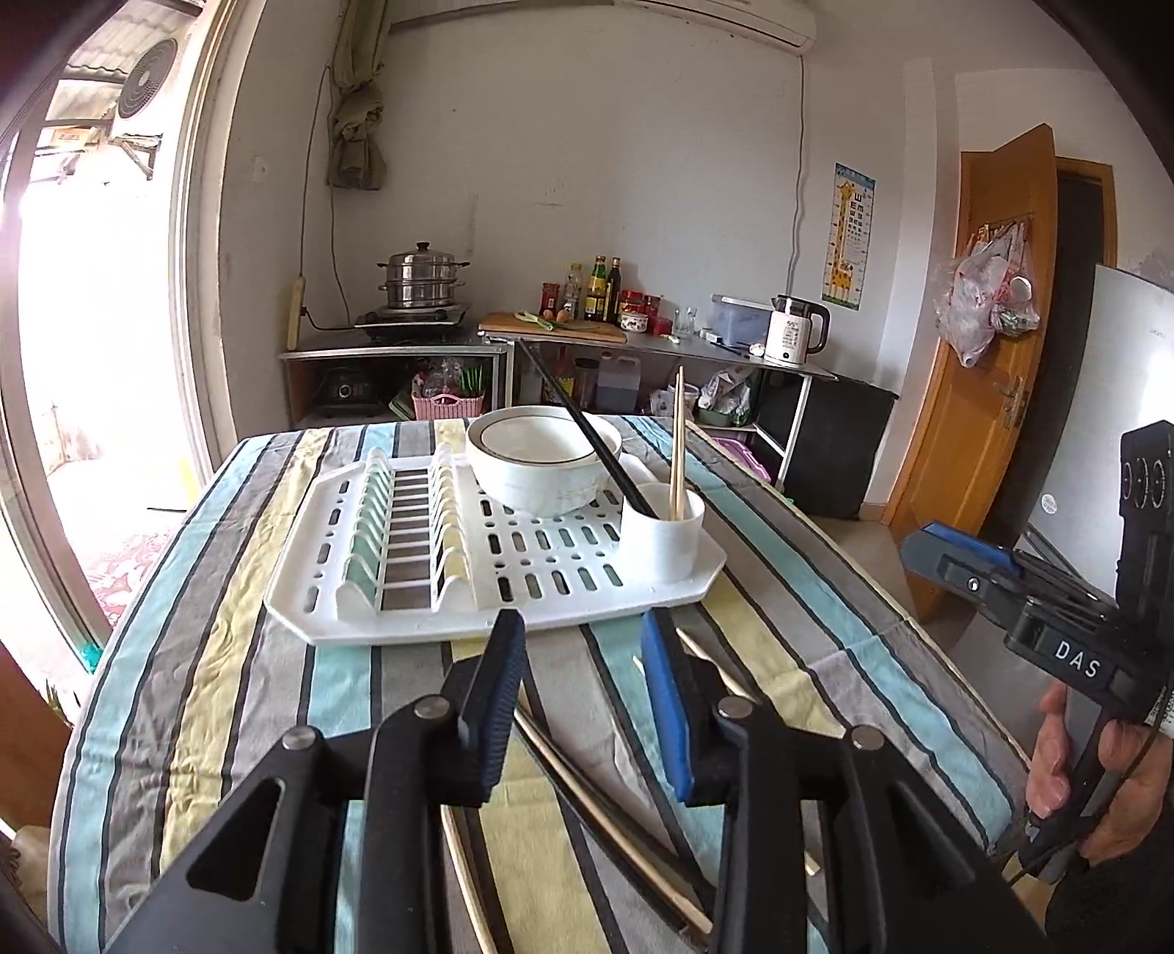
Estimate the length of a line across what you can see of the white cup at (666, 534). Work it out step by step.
Real span ≈ 6.5 cm
Edge pixels: (620, 527), (698, 540)
Span in the image = √((698 - 620)² + (540 - 527)²) = 79 px
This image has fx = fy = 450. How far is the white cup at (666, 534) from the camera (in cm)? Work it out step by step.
Distance = focal length · real span / span in the image = 450 · 6.5 / 79 = 37.0 cm
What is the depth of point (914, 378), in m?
1.617
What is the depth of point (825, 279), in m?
1.601
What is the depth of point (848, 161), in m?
1.297
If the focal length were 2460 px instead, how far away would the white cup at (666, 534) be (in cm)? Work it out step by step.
Distance = focal length · real span / span in the image = 2460 · 6.5 / 79 = 202.4 cm
